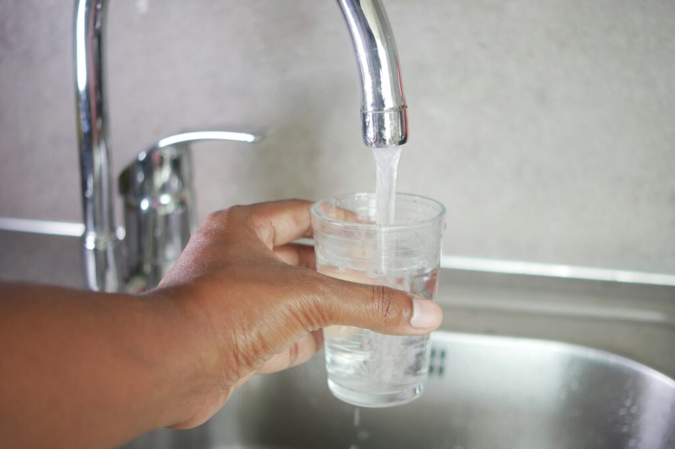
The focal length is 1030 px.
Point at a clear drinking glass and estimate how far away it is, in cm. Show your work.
Location: (387, 266)
Edges: (374, 195), (376, 405)
Size in the image = sqrt((376 - 374)**2 + (405 - 195)**2) = 210 px
Real size ~ 11.0 cm
Distance from the camera = focal length * real size / size in the image = 1030 * 11.0 / 210 = 54.0 cm
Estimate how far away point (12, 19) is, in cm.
73.0
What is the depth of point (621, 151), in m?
0.673
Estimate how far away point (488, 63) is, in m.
0.667
